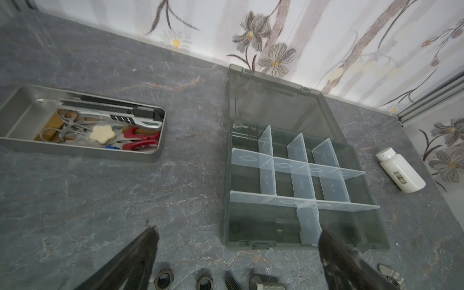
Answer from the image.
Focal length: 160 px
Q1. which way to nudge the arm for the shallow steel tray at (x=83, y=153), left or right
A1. left

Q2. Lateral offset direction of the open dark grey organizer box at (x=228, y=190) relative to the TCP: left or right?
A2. left

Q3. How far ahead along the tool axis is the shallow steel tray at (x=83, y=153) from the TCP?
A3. 14.2 cm

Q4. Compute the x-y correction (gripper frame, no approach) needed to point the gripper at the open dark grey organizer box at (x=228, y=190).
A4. left by 1.1 cm; down by 7.5 cm

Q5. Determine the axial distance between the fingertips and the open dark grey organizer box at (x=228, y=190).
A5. 11.9 cm

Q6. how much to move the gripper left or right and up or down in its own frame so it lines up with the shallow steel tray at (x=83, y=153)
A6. left by 22.3 cm; down by 3.0 cm

